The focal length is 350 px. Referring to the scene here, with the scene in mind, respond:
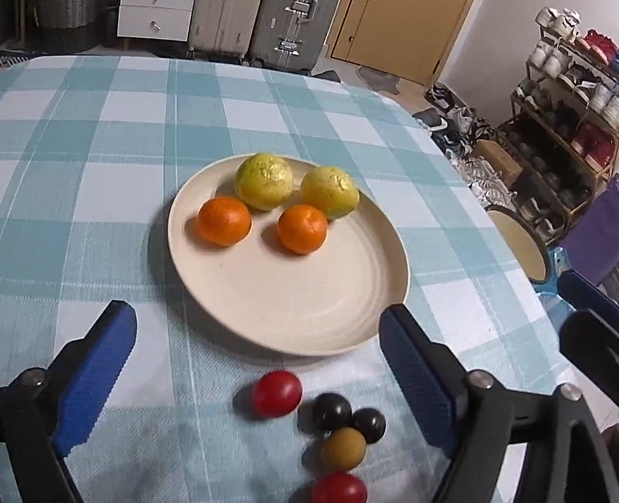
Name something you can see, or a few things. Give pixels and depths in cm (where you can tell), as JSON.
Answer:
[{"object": "shoe rack", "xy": [580, 109]}, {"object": "cream plate", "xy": [324, 309], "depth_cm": 26.0}, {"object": "cream bowl", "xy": [295, 294], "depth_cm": 26.0}]

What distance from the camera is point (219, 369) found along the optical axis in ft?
0.679

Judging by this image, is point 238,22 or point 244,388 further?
point 238,22

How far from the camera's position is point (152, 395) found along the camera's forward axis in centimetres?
18.0

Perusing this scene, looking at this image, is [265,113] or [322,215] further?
[265,113]

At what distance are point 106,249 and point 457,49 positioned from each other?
270.1 cm

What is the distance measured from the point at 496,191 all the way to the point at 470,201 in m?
1.056

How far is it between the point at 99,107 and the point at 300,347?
335mm

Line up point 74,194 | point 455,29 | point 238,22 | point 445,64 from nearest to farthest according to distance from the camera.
point 74,194 < point 238,22 < point 455,29 < point 445,64

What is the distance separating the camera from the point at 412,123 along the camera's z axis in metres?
0.561

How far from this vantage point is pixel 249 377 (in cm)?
21.1

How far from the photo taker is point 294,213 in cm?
27.0

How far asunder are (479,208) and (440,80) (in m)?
2.338

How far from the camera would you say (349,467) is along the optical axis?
6.98 inches

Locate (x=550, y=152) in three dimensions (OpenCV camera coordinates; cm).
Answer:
(121.1, -43.1, 137.9)

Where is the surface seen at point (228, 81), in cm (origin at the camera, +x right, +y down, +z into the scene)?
(-11.1, -24.1, 44.5)

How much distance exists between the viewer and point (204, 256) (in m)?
0.250

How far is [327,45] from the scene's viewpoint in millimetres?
1938
